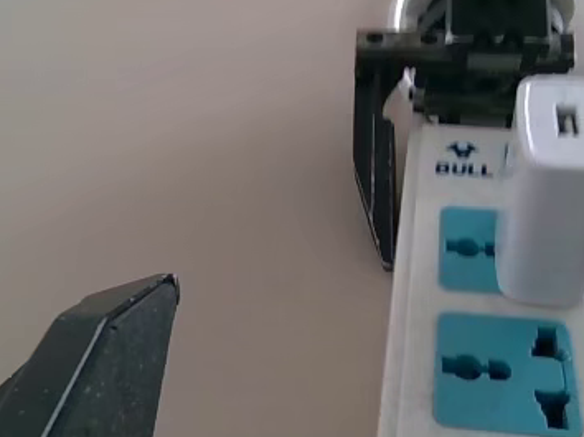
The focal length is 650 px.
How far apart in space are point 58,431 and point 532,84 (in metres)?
0.137

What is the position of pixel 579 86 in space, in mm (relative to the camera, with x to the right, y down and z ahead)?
(70, -32, 156)

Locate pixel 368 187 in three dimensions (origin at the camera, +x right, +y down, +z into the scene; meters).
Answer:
(0.027, -0.011, 0.228)

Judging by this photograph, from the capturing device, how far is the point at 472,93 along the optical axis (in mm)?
231

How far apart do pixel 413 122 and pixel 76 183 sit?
5.55 inches

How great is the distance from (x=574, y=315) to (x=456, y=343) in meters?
0.032

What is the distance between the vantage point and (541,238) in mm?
150

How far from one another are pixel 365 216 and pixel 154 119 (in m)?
0.118

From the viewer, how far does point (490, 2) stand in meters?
0.218

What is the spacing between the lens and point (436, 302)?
16.8 cm

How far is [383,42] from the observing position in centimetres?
23.7

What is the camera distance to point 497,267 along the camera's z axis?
0.171 metres

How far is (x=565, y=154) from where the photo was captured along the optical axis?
13.8cm

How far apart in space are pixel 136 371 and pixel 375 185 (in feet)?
0.505

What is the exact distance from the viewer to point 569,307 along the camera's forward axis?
0.162 meters

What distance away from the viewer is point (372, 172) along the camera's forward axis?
0.750 ft

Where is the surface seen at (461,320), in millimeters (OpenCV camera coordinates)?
(43, 26, 163)
